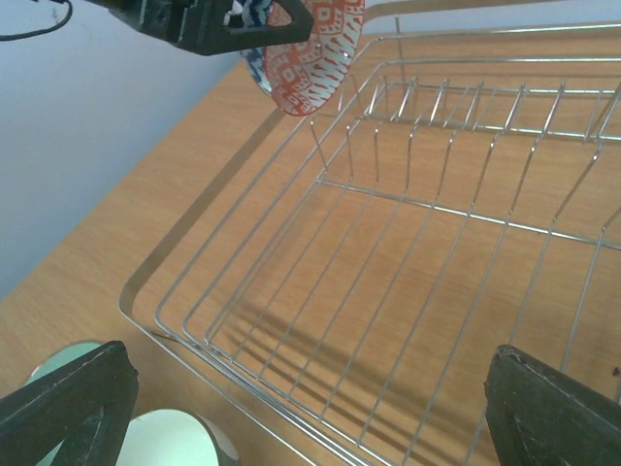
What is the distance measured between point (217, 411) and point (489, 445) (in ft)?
0.668

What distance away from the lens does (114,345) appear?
0.088 meters

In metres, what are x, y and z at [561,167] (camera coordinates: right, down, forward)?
(0.226, -0.056, 0.337)

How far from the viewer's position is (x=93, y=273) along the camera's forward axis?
0.487m

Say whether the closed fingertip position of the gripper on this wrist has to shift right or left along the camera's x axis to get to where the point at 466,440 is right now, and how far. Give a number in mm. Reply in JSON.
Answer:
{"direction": "right", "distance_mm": 101}

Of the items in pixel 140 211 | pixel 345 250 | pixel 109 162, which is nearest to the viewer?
pixel 345 250

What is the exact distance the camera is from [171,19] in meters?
0.190

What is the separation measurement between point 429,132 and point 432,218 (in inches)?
4.89

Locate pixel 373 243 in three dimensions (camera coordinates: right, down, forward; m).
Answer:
(0.062, 0.012, 0.360)

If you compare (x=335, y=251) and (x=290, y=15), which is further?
(x=335, y=251)

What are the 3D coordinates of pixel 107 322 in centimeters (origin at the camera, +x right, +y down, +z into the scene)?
(-22.4, 10.3, 42.3)

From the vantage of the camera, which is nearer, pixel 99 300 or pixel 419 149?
pixel 419 149

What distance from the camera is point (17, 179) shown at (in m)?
0.551

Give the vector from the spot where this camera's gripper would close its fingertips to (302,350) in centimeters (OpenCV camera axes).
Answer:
(-0.5, 6.7, 22.4)

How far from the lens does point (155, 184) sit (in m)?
0.564

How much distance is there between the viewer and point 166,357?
0.364 meters

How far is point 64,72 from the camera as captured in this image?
0.561 m

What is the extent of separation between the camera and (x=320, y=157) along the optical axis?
1.528 feet

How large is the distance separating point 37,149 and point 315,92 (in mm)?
480

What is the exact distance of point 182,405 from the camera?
1.071 ft

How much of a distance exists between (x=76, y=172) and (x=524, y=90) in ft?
2.107

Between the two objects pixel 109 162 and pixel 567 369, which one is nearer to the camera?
pixel 567 369

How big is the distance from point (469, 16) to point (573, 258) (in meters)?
0.390

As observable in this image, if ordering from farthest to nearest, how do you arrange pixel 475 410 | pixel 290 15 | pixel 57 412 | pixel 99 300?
pixel 99 300 > pixel 475 410 > pixel 290 15 > pixel 57 412

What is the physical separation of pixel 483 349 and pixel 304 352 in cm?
13.8

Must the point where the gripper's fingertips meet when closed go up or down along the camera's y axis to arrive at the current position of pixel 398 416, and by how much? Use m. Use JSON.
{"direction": "down", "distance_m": 0.095}

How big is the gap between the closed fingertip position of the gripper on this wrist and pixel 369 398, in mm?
207
